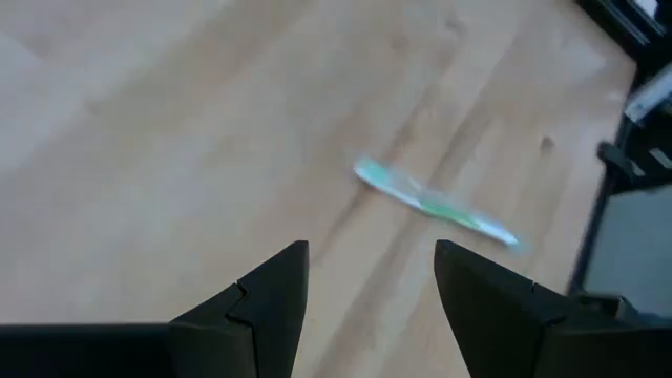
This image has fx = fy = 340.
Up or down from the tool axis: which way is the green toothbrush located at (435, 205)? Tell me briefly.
It's down in the gripper's frame.
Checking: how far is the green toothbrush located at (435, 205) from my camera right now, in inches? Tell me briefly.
That's 12.0 inches.
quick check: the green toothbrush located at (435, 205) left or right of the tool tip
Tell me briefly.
The answer is right.
